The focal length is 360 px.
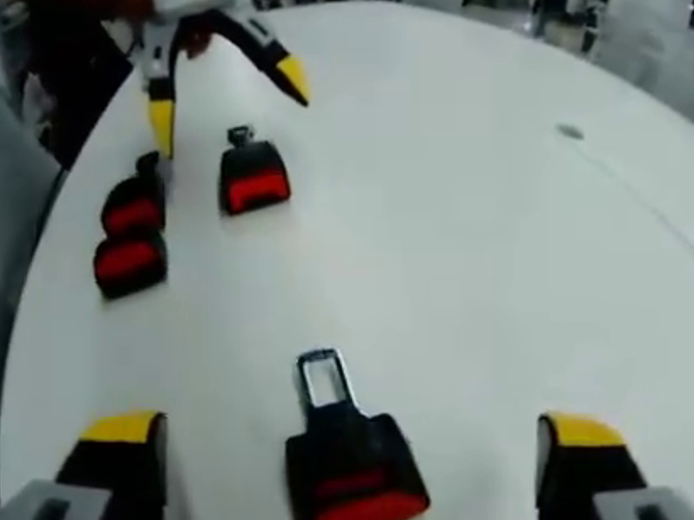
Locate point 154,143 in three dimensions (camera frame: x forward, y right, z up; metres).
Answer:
(0.366, -0.228, 0.140)

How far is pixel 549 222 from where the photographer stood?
0.251 meters

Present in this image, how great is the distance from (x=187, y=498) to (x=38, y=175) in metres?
0.403

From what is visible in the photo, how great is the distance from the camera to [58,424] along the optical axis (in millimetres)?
137

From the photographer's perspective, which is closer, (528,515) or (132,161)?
(528,515)

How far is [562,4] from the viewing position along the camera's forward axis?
3.039 metres

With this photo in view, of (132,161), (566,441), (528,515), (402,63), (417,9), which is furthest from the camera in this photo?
(417,9)

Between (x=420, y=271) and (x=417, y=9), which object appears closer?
(x=420, y=271)

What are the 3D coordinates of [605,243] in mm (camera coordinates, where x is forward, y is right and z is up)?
(235, 210, 14)

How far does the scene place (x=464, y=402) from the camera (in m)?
0.158

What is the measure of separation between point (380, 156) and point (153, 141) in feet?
0.904

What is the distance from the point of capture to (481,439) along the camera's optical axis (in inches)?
5.64

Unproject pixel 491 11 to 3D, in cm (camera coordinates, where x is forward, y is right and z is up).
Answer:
(410.7, 222.3, 375.8)

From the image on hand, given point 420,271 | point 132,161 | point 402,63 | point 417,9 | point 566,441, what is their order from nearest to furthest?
1. point 566,441
2. point 420,271
3. point 132,161
4. point 402,63
5. point 417,9

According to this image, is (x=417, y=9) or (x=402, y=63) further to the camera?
(x=417, y=9)

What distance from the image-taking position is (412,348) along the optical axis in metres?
0.180

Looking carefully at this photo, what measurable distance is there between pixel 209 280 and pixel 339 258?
0.085m

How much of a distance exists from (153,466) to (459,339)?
0.157 metres

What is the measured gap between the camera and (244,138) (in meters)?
0.334

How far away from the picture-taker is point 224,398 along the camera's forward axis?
16.0 cm

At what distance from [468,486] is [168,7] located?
0.361 metres

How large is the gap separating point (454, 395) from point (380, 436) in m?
0.057

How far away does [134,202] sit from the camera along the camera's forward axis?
0.227 meters
